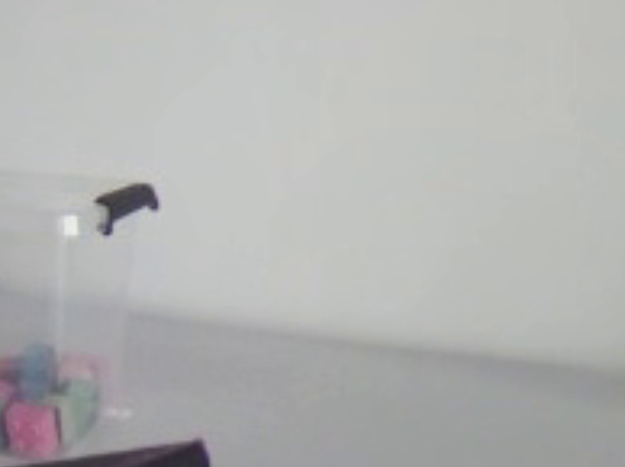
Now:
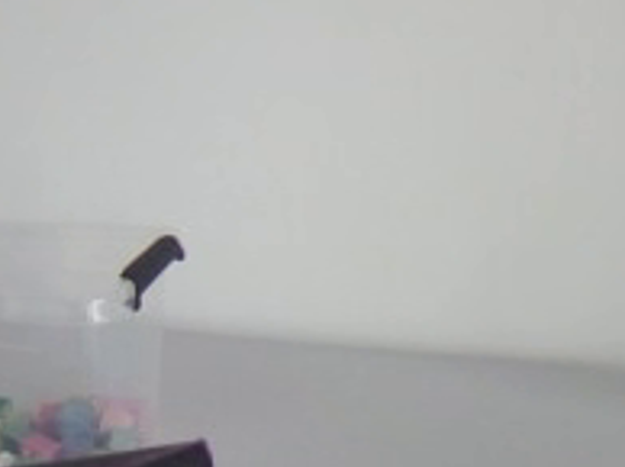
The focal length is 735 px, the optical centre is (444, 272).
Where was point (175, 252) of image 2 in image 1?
[149, 200]
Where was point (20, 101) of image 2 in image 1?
[4, 77]
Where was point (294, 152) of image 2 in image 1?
[270, 138]
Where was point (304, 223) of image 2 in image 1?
[275, 210]
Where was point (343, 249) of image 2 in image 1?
[313, 237]
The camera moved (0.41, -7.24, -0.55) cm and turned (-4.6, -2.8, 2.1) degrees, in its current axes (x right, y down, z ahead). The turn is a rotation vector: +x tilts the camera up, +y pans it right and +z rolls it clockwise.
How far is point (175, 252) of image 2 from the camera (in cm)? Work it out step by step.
Match in image 1: (149, 200)
Lens distortion: too large to triangulate
Estimated depth ≈ 52.0 cm
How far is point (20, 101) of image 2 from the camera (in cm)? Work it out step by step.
Match in image 1: (4, 77)
Lens distortion: too large to triangulate
Estimated depth ≈ 76.4 cm
